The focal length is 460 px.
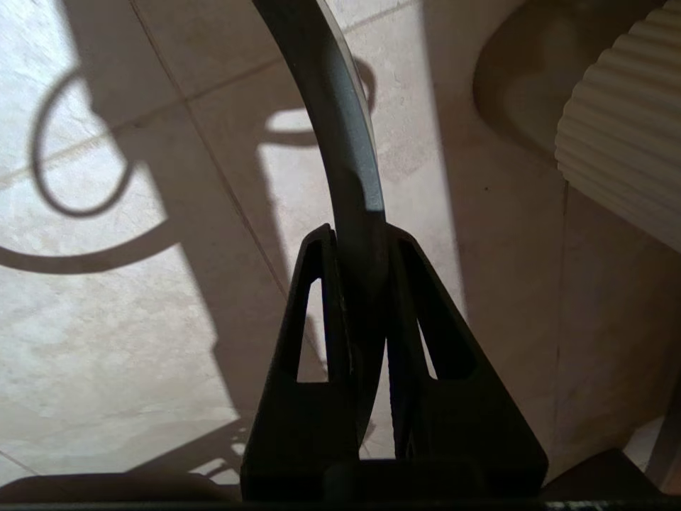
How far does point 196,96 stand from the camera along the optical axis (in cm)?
30.7

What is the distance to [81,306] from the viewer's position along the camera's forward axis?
1.185ft

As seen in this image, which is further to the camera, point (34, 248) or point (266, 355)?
point (266, 355)

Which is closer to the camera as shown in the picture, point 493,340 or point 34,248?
point 34,248

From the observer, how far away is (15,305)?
13.43 inches

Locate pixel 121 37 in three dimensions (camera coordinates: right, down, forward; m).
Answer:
(-0.133, -0.133, 0.272)

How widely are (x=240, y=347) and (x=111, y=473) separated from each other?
0.212 metres

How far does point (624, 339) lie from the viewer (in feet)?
2.316

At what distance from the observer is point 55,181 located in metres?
0.304

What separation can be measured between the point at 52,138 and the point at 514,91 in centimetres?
31.6

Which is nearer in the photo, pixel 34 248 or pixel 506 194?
pixel 34 248

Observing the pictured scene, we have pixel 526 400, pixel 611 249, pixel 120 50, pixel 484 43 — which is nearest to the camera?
pixel 120 50

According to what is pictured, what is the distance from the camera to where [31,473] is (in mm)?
440

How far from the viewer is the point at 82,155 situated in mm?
301

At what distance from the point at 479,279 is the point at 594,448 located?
0.647 m

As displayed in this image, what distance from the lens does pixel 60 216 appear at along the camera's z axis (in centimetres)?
31.8

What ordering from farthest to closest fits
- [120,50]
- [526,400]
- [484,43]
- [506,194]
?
[526,400]
[506,194]
[484,43]
[120,50]

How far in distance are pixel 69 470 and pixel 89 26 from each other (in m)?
0.429

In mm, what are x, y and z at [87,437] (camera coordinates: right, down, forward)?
(-251, 181, 440)

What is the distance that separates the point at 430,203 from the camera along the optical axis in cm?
43.0

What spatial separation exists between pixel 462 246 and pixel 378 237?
0.378m

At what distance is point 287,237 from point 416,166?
5.06 inches

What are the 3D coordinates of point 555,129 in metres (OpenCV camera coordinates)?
(0.140, -0.083, 0.304)
